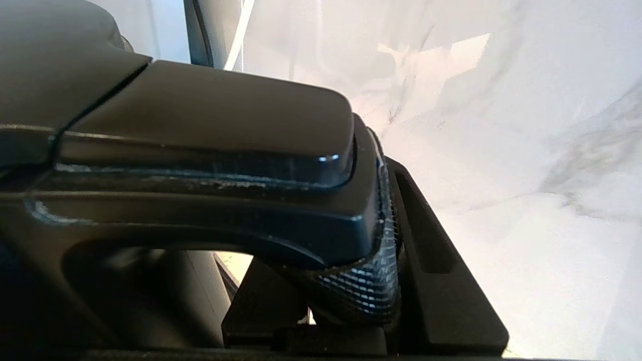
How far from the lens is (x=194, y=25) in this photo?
0.433m

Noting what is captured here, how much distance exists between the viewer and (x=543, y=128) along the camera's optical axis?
20.0 centimetres

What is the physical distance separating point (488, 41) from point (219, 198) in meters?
0.213

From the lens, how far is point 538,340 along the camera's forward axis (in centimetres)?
26.4

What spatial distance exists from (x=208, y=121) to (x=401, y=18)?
0.744 ft

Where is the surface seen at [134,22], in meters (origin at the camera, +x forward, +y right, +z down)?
(0.369, -0.219, -0.183)

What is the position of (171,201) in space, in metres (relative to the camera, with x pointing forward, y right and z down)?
(0.053, -0.025, 0.003)

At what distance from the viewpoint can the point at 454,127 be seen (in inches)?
9.57

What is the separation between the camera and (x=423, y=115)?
10.18 inches

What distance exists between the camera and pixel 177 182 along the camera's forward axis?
0.053 m

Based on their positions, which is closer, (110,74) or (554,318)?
(110,74)

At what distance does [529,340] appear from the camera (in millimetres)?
270

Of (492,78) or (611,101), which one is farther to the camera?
(492,78)

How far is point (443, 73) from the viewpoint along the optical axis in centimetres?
23.3

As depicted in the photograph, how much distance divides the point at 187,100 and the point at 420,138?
0.233m

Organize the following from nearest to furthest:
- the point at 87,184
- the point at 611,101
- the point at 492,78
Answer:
the point at 87,184, the point at 611,101, the point at 492,78

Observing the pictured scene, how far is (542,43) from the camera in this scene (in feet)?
0.604

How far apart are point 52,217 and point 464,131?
242 millimetres

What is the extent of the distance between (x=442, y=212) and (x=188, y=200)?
0.261m

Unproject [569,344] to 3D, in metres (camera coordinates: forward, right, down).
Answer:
(0.245, 0.186, 0.124)

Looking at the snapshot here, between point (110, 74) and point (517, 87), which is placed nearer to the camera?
point (110, 74)

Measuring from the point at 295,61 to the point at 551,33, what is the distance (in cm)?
23.1

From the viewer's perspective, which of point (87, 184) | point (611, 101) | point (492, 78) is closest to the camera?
point (87, 184)
